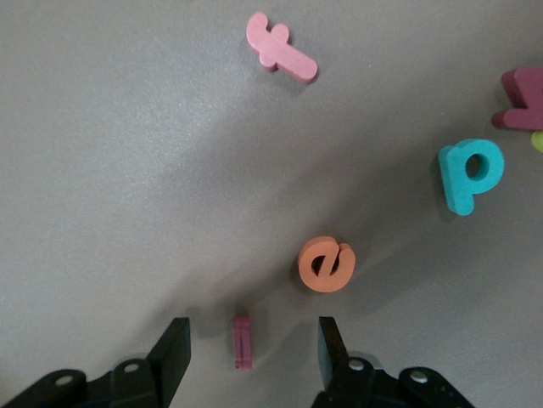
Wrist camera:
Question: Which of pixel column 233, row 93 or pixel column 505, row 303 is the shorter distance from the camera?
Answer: pixel column 233, row 93

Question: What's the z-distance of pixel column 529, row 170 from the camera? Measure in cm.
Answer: 15

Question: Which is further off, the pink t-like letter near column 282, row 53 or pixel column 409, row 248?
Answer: pixel column 409, row 248

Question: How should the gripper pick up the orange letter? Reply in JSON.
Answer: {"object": "orange letter", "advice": "Centre the open jaws over it, lower them close to the surface, and close gently on its outer edges."}

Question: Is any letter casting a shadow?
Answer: Yes, the letters cast soft shadows on the grey surface.

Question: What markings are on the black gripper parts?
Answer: They have round, silvery screw-like spots on them.

